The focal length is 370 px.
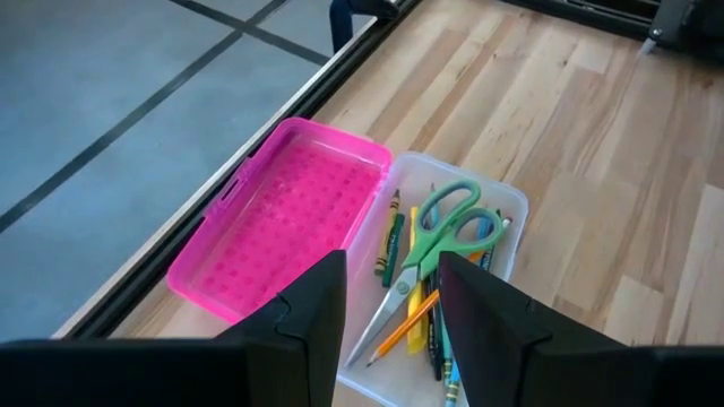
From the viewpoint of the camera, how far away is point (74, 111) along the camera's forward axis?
1.79 metres

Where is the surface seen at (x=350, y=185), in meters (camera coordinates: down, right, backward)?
(-0.023, -0.016, -0.395)

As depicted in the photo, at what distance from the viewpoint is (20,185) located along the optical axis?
156.7 cm

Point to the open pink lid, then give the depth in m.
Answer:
(283, 215), 0.381 m

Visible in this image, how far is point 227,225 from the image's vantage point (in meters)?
0.37

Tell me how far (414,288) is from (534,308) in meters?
0.26

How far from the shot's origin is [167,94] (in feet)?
5.96

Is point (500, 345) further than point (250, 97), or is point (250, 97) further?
point (250, 97)

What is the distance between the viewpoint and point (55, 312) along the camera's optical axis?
1258 millimetres

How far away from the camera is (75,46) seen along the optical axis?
2066mm

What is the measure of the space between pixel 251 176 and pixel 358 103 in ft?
0.54

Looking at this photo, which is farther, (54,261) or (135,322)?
(54,261)

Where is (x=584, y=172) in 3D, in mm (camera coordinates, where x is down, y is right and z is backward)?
(-37, 237, -392)

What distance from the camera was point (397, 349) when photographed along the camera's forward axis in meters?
0.31

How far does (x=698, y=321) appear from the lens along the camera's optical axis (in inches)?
12.15

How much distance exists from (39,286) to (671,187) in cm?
179.6

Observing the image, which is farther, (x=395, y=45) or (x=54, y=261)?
(x=54, y=261)

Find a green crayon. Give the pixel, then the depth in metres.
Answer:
[391, 235], 0.359 metres
